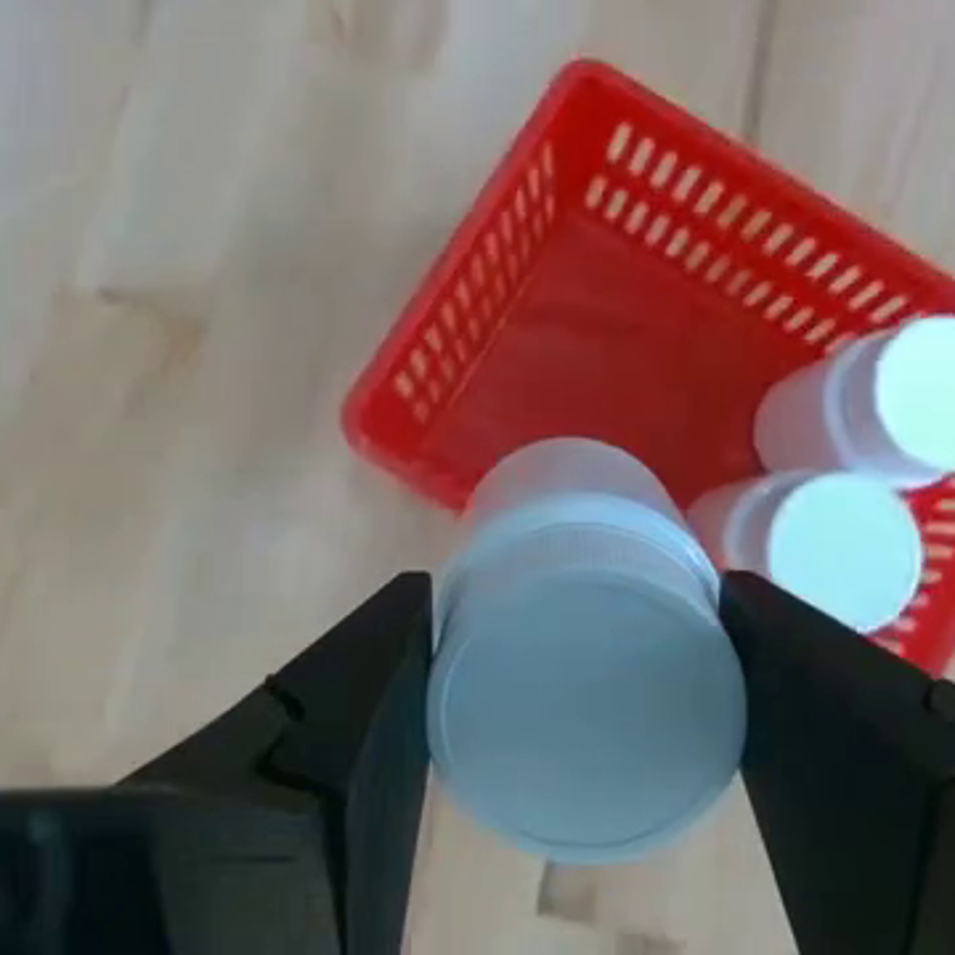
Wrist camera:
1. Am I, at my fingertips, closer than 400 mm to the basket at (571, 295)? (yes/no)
yes
